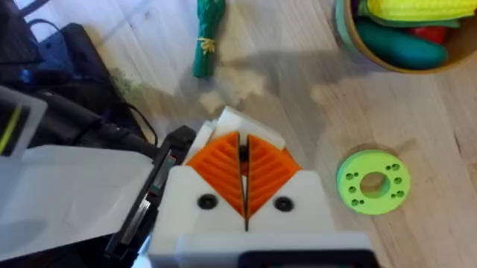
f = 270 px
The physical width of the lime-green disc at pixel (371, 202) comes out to 3.5 inches.
